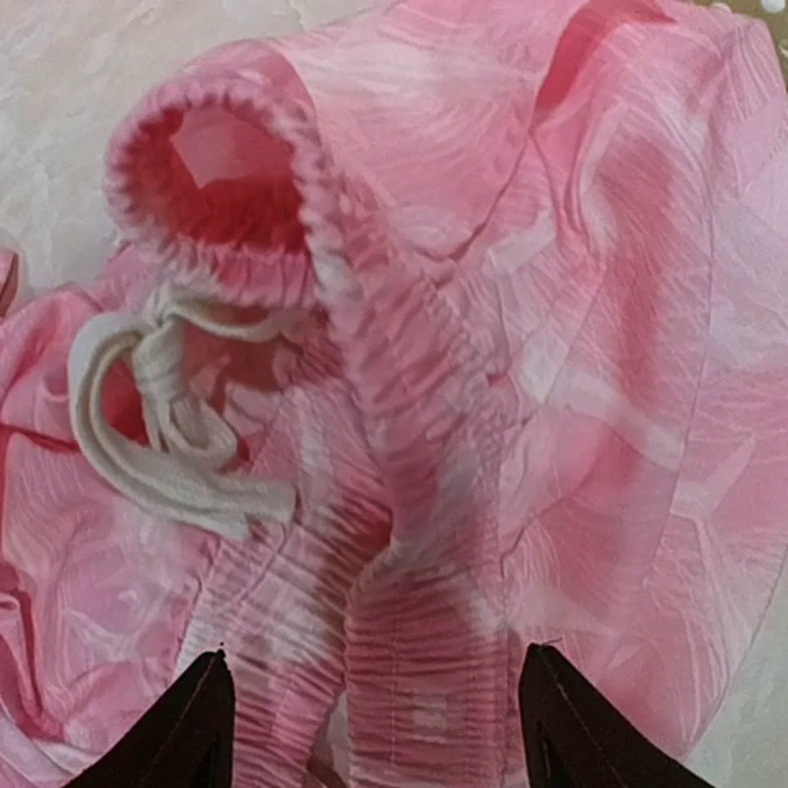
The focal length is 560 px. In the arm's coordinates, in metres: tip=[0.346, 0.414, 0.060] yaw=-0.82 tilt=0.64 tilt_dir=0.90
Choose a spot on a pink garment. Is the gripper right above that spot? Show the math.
Pink garment: at (522, 214)
Going straight down, the gripper lands at: (388, 649)
Error right in the image: about 0.037 m
Error up in the image: about 0.102 m
Image right, in the arm's axes = (cos(yaw), sin(yaw)) = (cos(-0.82), sin(-0.82)) = (0.682, -0.731)
Image up, in the arm's axes = (-sin(yaw), cos(yaw)) = (0.731, 0.682)
Move = error right * image right + error up * image up = 0.037 * (0.682, -0.731) + 0.102 * (0.731, 0.682) = (0.100, 0.043) m
Goal = tip + move = (0.346, 0.414) + (0.100, 0.043) = (0.446, 0.457) m
Distance to move = sqrt(0.100^2 + 0.043^2) = 0.109 m
Lined up (within 0.02 m)? 0.109 >= 0.02, so no
